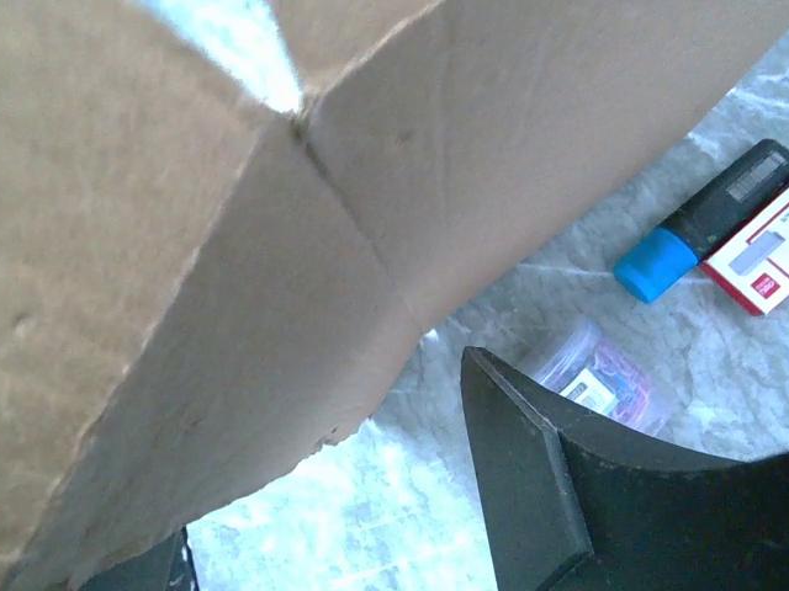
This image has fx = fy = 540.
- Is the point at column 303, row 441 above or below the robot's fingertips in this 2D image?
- Below
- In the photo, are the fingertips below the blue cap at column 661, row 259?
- Yep
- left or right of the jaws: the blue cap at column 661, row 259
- Right
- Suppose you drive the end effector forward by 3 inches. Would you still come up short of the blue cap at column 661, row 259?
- Yep
